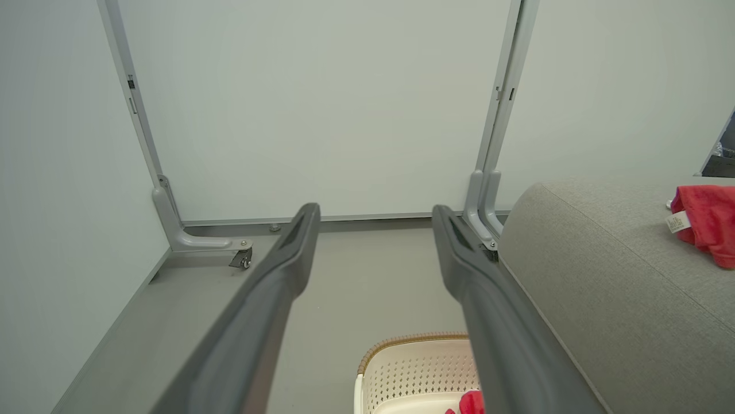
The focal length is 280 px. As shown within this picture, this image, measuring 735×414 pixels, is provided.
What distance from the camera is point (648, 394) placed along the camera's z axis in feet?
1.138

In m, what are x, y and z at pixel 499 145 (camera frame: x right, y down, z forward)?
(0.431, -0.170, 0.904)

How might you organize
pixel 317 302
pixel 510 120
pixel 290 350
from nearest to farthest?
pixel 290 350 < pixel 317 302 < pixel 510 120

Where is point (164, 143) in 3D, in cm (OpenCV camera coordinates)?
(-55.6, -14.9, 75.6)

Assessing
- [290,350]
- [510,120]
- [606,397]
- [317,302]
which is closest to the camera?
[606,397]

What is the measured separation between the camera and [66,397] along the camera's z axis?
411 millimetres

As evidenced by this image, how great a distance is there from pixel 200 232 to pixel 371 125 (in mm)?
661

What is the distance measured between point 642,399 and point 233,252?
0.897m

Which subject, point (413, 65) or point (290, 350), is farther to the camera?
point (413, 65)

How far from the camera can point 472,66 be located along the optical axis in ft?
2.575

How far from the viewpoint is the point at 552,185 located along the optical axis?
2.034 ft

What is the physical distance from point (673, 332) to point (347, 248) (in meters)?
0.744

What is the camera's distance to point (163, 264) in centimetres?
80.7

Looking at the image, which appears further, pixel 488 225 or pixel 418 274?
pixel 488 225

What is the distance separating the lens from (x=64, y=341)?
0.421 metres

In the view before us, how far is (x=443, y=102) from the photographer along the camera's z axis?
2.685 feet

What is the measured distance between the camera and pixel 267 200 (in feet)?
2.895

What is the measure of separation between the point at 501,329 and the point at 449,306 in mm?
732

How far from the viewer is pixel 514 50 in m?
0.779

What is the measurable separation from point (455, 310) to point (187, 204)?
83.0 cm

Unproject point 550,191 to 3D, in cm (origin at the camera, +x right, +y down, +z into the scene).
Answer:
(40.4, -1.3, 61.1)

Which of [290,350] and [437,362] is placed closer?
[437,362]

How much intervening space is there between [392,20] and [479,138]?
0.433 meters
